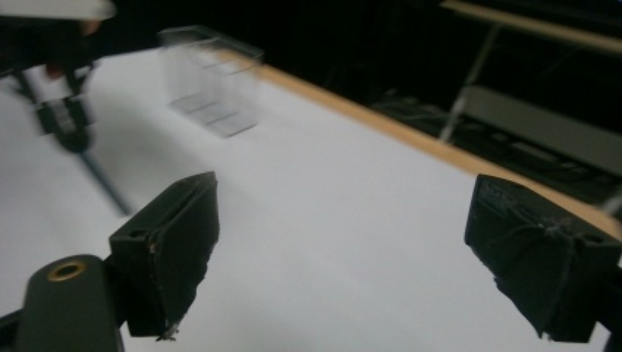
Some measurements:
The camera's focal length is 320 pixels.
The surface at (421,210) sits 14.0 inches from the camera.
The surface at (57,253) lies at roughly 9.7 inches from the camera.
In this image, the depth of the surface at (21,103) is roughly 15.9 inches.
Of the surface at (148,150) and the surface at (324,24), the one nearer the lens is the surface at (148,150).
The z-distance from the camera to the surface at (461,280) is 11.2 inches.
